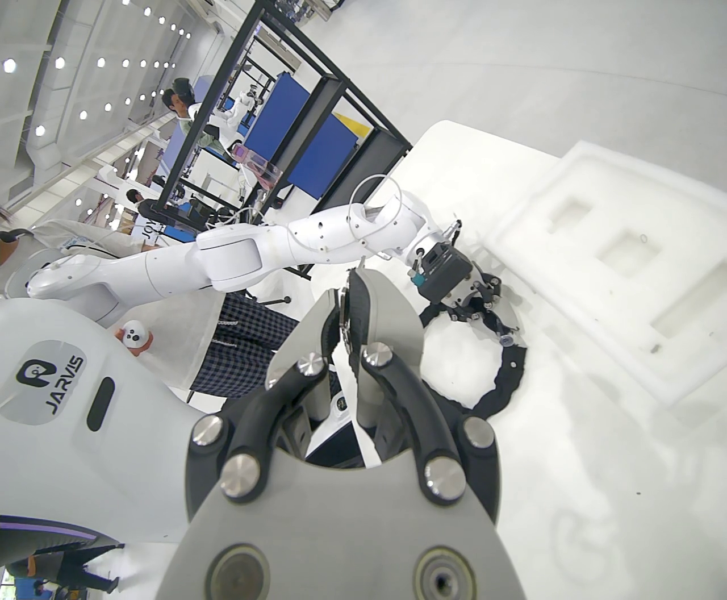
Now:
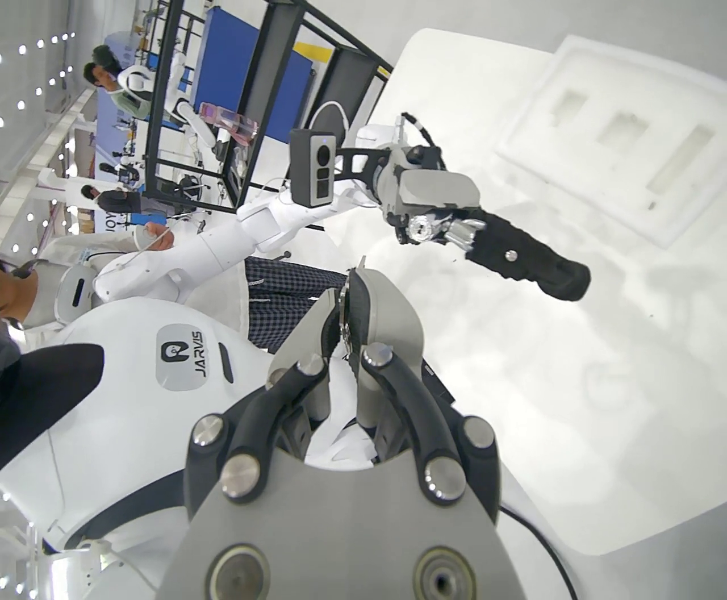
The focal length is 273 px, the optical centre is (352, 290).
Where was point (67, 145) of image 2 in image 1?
[136, 152]
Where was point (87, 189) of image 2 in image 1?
[132, 193]
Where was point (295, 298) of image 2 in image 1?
[265, 350]
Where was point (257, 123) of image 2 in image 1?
[282, 172]
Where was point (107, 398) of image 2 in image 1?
out of view
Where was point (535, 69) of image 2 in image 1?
[542, 172]
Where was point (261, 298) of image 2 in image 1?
[228, 342]
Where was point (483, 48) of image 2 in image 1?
[495, 145]
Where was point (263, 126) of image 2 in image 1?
[284, 176]
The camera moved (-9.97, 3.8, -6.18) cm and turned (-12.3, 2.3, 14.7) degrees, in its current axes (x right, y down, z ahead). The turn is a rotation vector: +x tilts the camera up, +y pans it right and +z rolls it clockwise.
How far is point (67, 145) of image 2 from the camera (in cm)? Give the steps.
Match in image 1: (136, 152)
Lens distortion: too large to triangulate
Estimated depth ≈ 460.4 cm
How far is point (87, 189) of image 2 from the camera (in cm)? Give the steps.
Match in image 1: (132, 193)
Lens distortion: too large to triangulate
Estimated depth ≈ 318.9 cm
